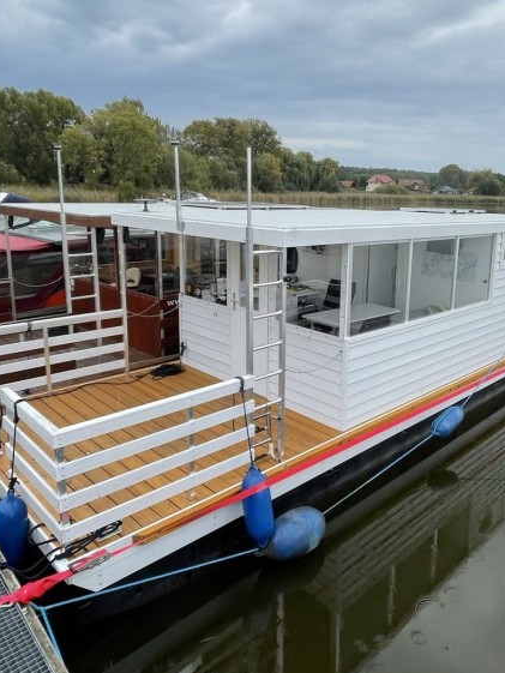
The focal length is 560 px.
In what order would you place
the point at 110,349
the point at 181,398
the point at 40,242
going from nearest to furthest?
the point at 181,398
the point at 110,349
the point at 40,242

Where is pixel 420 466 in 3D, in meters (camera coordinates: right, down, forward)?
(2.37, 1.79, 7.73)

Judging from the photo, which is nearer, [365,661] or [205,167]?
[365,661]

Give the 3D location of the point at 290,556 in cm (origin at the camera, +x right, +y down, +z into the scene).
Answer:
(40, 207, 550)

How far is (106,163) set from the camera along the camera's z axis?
148 ft

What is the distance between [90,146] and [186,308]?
40.0m

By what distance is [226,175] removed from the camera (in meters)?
58.3

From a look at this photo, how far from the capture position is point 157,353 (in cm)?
827

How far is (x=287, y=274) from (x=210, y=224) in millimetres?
1318

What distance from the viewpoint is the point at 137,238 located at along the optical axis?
823 cm

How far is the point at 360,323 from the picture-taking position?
642cm

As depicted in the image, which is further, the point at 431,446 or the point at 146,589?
the point at 431,446

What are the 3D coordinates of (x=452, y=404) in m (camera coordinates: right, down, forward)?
(2.89, 0.96, 7.83)

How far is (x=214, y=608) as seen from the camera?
5395 millimetres

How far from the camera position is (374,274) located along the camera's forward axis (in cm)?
720

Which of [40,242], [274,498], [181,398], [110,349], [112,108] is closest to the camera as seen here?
[181,398]

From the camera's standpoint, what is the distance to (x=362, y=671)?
4748mm

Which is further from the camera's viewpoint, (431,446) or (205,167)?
(205,167)

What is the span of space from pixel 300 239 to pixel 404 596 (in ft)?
12.0

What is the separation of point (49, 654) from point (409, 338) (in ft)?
16.1

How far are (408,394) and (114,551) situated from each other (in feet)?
13.5

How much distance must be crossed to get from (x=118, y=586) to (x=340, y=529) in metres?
2.64

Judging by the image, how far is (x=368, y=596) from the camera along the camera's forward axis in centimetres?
555
